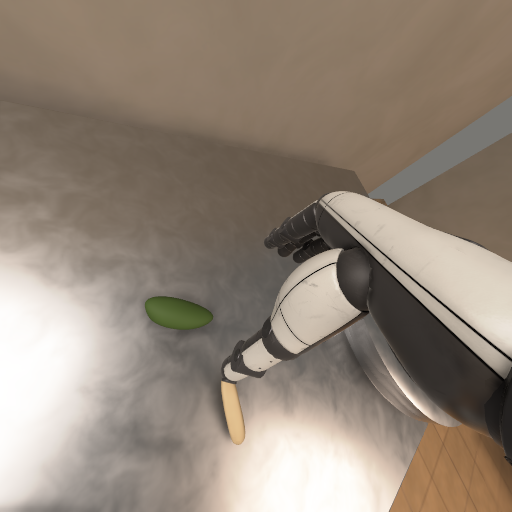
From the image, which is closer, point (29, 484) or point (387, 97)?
point (29, 484)

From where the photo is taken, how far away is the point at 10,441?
243 millimetres

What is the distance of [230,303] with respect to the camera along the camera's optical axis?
1.503 ft

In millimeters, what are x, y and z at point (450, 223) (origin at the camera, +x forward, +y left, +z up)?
(2810, -2706, 452)

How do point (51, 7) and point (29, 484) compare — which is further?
point (51, 7)

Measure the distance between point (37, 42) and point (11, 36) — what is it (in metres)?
0.039

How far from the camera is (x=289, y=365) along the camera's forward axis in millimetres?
471

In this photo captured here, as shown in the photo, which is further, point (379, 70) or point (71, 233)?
point (379, 70)

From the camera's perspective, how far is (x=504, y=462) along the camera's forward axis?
223.8cm

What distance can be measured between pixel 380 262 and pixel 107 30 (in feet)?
2.405

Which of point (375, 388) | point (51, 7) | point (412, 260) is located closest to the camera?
point (412, 260)

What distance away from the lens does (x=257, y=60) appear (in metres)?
0.611

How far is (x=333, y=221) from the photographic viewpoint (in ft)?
0.416

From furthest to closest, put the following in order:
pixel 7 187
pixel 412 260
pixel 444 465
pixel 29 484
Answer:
pixel 444 465 > pixel 7 187 > pixel 29 484 > pixel 412 260

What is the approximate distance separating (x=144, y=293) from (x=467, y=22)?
1399mm

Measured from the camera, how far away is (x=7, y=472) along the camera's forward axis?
234 mm

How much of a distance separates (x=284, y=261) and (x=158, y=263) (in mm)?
339

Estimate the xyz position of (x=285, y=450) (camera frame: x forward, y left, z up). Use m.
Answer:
(0.394, -0.057, -0.379)

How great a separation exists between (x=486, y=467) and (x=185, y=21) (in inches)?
156.97

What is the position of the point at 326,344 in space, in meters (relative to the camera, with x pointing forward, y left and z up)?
(0.553, -0.193, -0.242)

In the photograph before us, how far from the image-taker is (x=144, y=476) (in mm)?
287

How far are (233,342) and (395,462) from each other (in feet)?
1.752

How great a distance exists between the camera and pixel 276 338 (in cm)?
12.7
